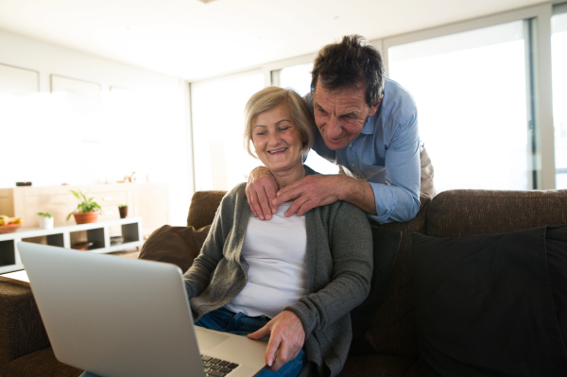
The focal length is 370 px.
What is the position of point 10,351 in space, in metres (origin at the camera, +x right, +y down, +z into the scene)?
(-0.93, 0.56, 1.27)

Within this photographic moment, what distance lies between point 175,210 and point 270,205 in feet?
18.8

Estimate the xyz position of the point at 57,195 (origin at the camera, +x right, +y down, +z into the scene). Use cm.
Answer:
(-273, 8, 449)

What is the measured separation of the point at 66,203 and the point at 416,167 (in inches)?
178

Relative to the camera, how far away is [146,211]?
217 inches

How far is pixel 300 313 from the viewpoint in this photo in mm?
974

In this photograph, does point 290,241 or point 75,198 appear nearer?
point 290,241

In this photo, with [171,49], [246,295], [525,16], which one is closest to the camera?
[246,295]

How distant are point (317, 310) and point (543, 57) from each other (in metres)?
4.40

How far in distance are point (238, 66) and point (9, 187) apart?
11.8 ft

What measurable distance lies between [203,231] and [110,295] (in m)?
1.07

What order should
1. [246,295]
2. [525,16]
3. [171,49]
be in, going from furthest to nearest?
[171,49]
[525,16]
[246,295]

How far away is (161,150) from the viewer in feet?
20.8

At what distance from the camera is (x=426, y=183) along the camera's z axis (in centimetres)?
218

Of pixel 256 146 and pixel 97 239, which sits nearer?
pixel 256 146

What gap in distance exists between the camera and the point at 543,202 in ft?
3.84

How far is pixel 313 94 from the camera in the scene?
1.48 meters

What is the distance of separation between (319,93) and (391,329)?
876mm

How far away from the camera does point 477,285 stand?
3.23ft

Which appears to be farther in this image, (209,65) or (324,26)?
(209,65)

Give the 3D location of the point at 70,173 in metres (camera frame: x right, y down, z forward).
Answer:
(-2.87, -0.20, 5.01)

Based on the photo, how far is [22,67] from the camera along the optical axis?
4512 mm

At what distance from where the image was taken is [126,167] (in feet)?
18.9
